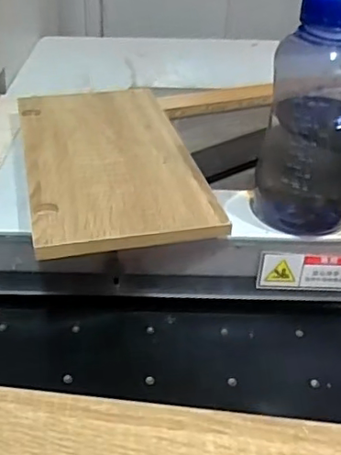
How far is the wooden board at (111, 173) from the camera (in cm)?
70.5
